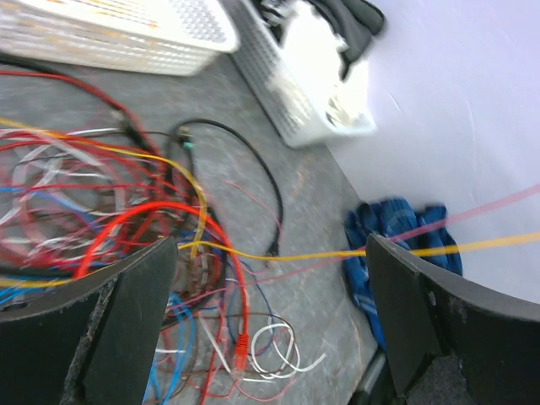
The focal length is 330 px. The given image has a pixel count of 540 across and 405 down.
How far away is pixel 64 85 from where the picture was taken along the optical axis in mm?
352

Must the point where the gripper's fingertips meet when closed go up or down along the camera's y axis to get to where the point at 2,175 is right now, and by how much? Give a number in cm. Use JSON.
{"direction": "up", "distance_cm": 4.2}

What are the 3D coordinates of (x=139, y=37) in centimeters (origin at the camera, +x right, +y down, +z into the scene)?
(-14.7, -18.1, 35.6)

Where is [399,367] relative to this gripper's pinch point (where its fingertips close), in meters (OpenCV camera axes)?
(0.044, 0.037, -0.039)

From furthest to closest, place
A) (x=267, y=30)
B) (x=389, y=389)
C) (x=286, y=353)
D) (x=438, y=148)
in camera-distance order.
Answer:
1. (x=438, y=148)
2. (x=267, y=30)
3. (x=389, y=389)
4. (x=286, y=353)

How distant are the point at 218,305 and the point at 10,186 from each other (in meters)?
0.211

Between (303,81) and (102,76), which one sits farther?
(303,81)

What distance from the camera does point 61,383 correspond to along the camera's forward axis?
0.231 ft

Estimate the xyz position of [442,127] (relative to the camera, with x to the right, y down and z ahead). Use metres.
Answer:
(0.337, -0.153, 0.661)

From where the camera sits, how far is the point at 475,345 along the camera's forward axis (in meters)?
0.068

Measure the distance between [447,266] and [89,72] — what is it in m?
0.640

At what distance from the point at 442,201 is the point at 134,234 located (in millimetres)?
613

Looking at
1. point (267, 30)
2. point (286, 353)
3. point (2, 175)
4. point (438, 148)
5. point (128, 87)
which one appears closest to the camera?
point (2, 175)

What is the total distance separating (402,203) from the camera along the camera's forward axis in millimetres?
647

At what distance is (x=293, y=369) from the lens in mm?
373

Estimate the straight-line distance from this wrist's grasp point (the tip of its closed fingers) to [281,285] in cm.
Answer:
29.2

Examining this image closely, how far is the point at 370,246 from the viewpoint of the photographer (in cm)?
14.3

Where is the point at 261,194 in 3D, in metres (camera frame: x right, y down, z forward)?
(-0.019, -0.014, 0.497)

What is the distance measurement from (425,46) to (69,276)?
0.710 m

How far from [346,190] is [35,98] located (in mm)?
556

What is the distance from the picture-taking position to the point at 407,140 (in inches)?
27.64

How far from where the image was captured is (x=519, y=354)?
56 mm

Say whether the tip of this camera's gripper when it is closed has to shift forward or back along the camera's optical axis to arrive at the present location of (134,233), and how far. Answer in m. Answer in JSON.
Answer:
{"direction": "forward", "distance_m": 0.153}

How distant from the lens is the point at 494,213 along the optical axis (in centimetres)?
63.7

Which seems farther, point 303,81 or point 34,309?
point 303,81

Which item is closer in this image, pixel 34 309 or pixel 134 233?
pixel 34 309
